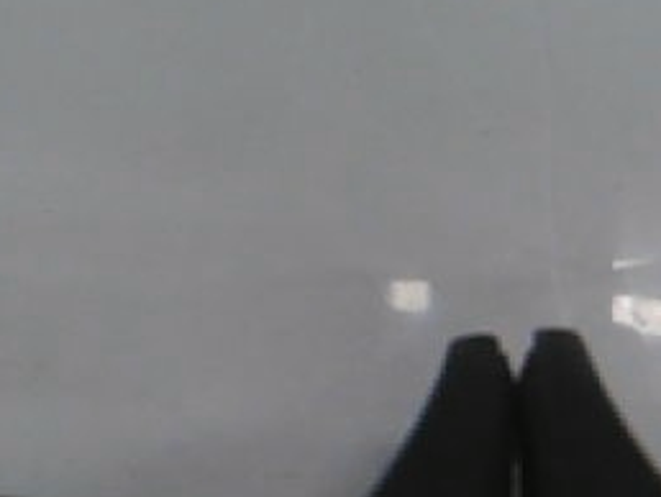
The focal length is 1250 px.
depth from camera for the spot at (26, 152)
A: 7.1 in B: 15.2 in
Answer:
A
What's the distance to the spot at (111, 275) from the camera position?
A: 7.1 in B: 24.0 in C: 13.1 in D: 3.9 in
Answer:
A
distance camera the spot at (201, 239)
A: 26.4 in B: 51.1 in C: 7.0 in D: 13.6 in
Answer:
C
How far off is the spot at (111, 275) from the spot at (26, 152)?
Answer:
0.8 in
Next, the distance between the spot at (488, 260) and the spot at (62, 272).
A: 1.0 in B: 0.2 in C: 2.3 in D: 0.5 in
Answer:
C
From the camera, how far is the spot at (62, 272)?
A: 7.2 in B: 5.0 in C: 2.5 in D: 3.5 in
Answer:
A
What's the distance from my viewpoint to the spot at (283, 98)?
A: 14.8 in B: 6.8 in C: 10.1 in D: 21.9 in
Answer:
B
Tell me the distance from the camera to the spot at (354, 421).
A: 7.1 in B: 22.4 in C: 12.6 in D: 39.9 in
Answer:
A
